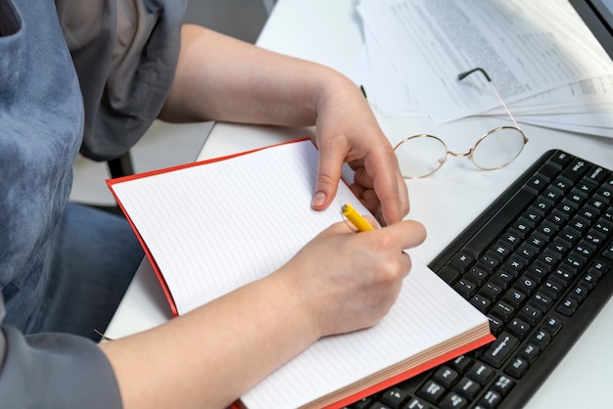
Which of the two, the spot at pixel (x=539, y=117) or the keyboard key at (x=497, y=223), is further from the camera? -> the spot at pixel (x=539, y=117)
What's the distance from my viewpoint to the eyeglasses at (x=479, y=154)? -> 41.1 in
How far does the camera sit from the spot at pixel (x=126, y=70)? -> 41.3 in
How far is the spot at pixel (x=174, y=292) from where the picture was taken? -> 33.3 in
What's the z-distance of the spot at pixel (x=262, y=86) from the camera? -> 41.6 in
